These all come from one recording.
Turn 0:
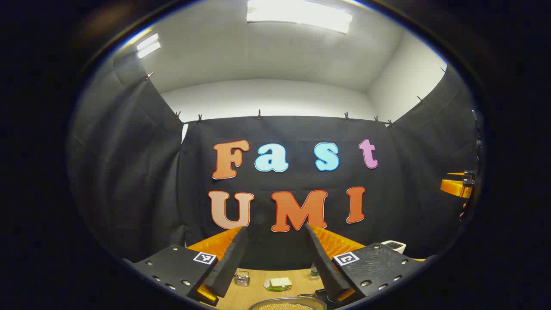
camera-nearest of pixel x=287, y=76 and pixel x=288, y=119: Pixel x=288, y=119.
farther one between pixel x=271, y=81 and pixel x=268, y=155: Pixel x=271, y=81.
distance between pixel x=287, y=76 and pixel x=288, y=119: 2.1 m.
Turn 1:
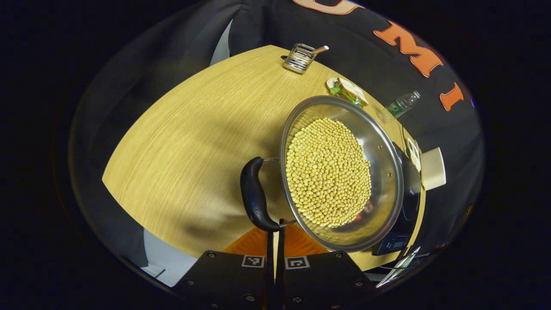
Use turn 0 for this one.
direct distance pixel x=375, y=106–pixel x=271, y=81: 2.3 m.
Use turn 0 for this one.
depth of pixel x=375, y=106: 2.1 m.
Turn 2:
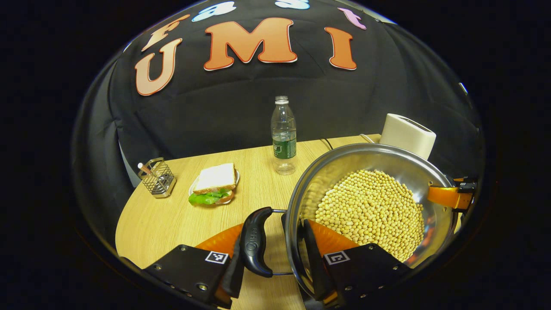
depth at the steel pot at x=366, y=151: 0.2 m.
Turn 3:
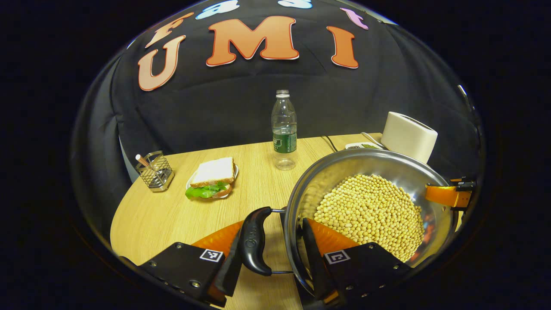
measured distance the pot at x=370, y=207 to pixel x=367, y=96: 0.7 m.
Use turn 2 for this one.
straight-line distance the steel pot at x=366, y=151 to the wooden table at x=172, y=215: 0.5 m.
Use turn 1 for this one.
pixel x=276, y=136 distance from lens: 0.2 m.
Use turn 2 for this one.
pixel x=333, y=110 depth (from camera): 0.6 m.
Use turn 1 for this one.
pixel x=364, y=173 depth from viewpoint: 0.2 m.
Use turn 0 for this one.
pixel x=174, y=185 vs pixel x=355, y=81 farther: Pixel x=355, y=81.
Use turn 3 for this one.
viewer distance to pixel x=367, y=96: 0.5 m.
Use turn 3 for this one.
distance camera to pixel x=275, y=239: 0.2 m.
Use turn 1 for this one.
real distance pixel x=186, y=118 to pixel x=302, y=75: 0.3 m.
